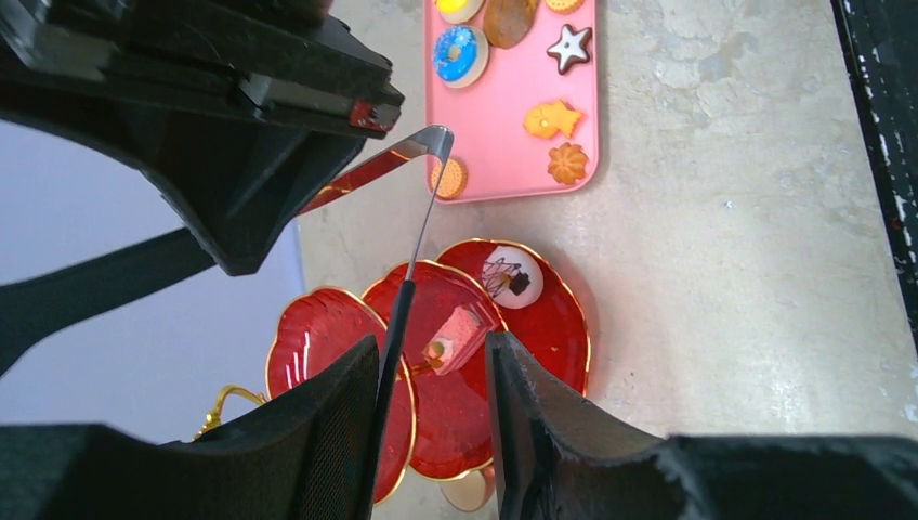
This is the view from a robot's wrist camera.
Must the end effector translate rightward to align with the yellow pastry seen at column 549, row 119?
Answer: Yes
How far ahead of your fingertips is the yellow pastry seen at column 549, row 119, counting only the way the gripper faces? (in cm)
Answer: 35.6 centimeters
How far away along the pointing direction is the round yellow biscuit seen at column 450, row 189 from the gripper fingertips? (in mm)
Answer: 361 millimeters
